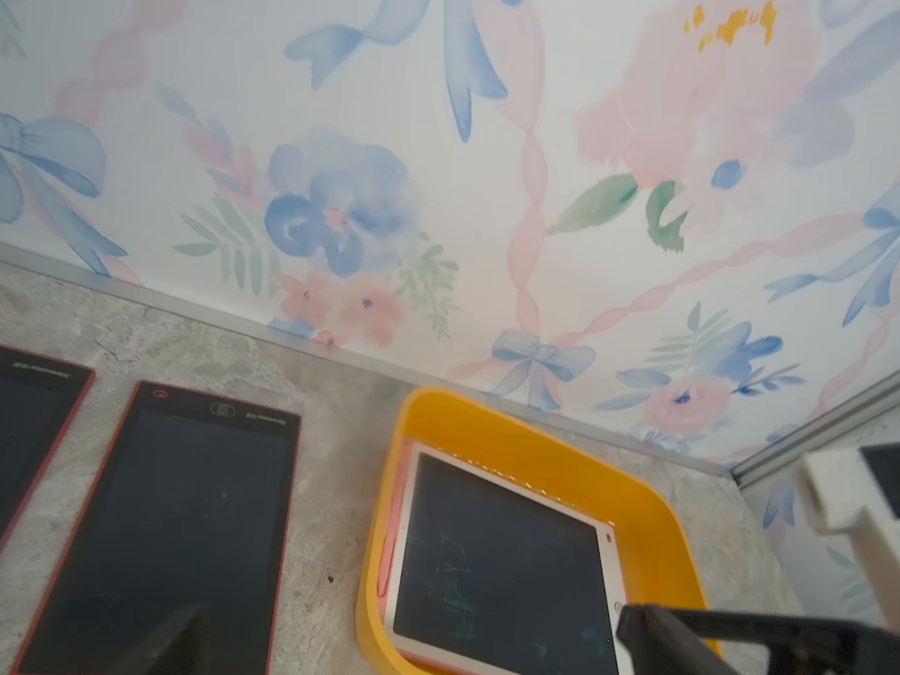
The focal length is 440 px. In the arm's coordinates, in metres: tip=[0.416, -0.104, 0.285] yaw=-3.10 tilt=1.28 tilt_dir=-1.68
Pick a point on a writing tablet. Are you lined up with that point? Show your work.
Writing tablet: pixel (504, 602)
Going straight down, the gripper lands: below the image
Gap right in the image ≈ 0.211 m
Gap up in the image ≈ 0.114 m
Image right, in the arm's axes = (cos(yaw), sin(yaw)) = (cos(-3.10), sin(-3.10)) = (-0.999, -0.042)
Image up, in the arm's axes = (-sin(yaw), cos(yaw)) = (0.042, -0.999)
Move = gap right × image right + gap up × image up = 0.211 × (-0.999, -0.042) + 0.114 × (0.042, -0.999) = (-0.206, -0.123) m
Target = tip + move = (0.416, -0.104) + (-0.206, -0.123) = (0.210, -0.227) m
Length of the move = √((-0.206)² + (-0.123)²) = 0.240 m
Lined up (within 0.02 m)? 0.240 ≥ 0.02, so no
